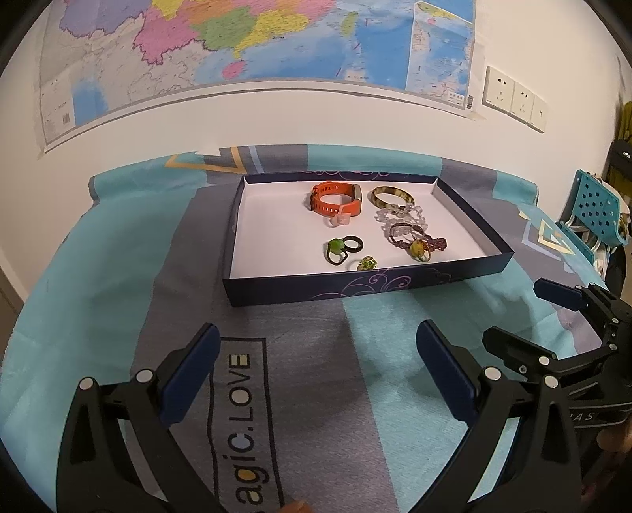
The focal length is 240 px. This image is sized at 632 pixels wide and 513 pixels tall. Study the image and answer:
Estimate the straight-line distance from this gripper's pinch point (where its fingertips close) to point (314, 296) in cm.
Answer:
5.8

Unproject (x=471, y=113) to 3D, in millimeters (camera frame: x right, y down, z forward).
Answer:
(301, -276, 344)

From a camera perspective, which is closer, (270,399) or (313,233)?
(270,399)

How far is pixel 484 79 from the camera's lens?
29.1 cm

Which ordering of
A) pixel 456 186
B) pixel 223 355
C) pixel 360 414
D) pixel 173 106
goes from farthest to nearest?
pixel 456 186 > pixel 173 106 > pixel 223 355 > pixel 360 414

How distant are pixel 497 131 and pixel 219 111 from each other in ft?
1.800

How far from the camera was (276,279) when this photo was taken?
0.168 m

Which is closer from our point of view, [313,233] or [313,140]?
[313,233]

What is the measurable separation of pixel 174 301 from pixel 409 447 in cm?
20.8

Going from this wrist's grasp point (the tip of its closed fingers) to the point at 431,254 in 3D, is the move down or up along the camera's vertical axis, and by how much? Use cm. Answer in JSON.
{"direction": "up", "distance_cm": 3.5}

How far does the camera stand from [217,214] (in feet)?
0.899

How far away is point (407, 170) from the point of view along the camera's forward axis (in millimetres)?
396

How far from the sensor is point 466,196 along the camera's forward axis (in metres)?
0.359

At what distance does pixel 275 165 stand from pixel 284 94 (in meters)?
0.117

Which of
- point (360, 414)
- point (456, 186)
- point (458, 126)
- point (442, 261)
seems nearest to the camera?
point (360, 414)

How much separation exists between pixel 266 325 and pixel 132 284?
0.144 meters

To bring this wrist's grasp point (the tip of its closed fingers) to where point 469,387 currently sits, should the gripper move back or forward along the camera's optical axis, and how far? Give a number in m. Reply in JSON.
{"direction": "back", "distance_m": 0.071}

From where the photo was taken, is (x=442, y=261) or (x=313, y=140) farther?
(x=313, y=140)

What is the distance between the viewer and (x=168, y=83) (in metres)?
0.258

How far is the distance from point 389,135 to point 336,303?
32.4 centimetres

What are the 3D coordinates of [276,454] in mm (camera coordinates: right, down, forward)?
(-24, 116, 103)

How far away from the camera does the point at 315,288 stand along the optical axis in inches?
7.14

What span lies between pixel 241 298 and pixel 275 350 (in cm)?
4.8

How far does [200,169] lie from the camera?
0.348 meters

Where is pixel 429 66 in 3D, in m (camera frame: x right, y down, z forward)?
(0.191, -0.322, 0.288)

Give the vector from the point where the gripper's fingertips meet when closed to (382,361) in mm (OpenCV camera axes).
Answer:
(46, 41, 25)

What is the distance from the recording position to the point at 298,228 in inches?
10.29
